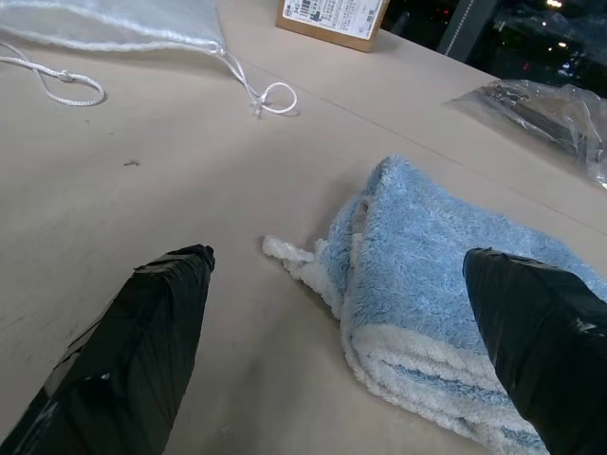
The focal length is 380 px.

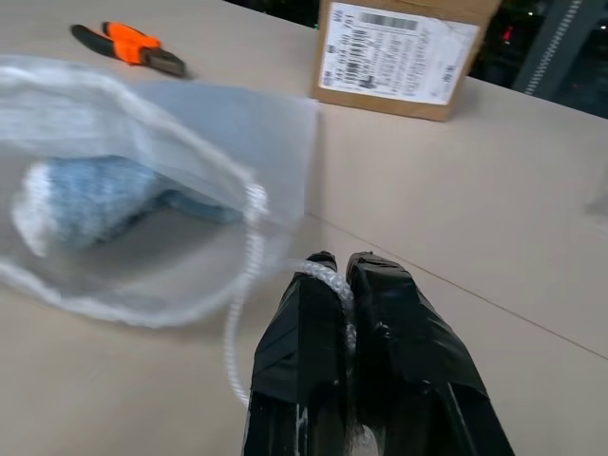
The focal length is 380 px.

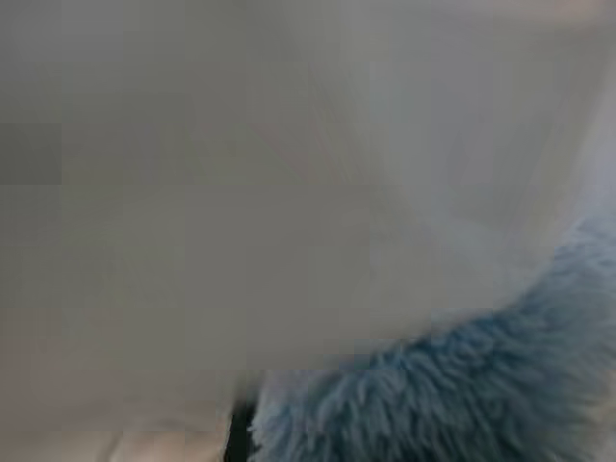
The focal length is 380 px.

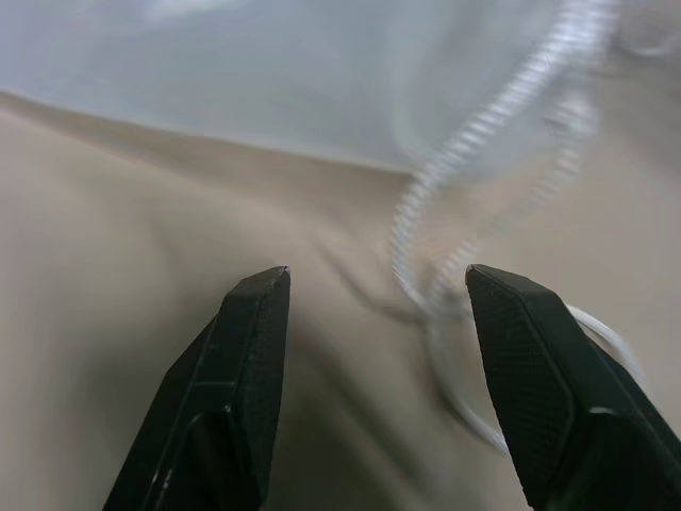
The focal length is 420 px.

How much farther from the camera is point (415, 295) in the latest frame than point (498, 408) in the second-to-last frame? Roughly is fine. 4cm
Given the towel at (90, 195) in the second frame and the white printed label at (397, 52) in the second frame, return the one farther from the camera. the white printed label
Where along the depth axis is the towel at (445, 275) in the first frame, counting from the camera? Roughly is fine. 17cm
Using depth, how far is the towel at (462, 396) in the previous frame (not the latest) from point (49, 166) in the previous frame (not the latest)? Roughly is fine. 17cm
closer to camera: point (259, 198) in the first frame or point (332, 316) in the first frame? point (332, 316) in the first frame
